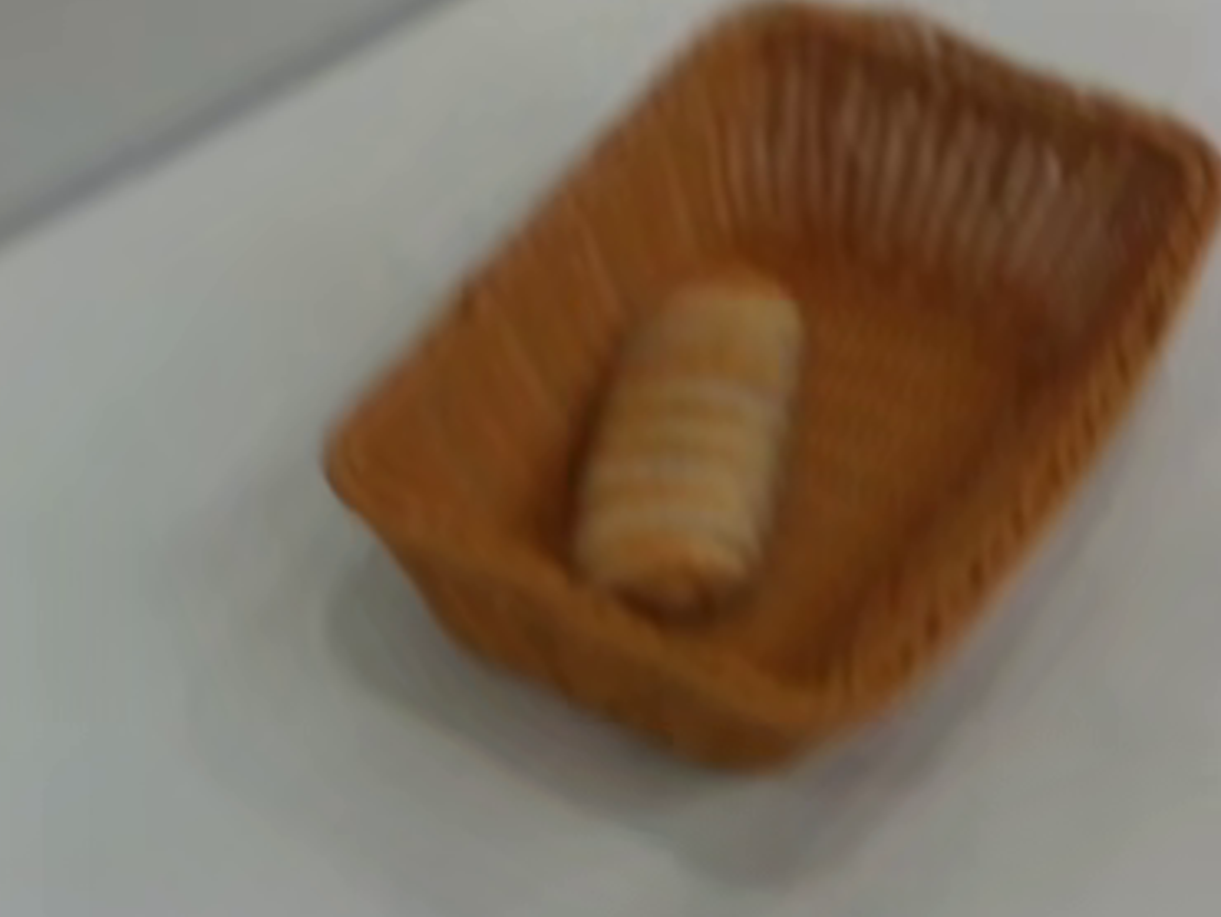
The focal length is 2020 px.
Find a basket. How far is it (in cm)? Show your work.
Pixel: (985, 225)
Edges: (521, 674), (1055, 80)
Size in pixels = sqrt((1055 - 521)^2 + (674 - 80)^2) = 799 px
Real size: about 27.8 cm
Depth = focal length * real size / size in pixels = 2020 * 27.8 / 799 = 70.3 cm
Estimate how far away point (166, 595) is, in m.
0.732
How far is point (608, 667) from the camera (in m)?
0.629
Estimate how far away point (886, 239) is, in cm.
76.4
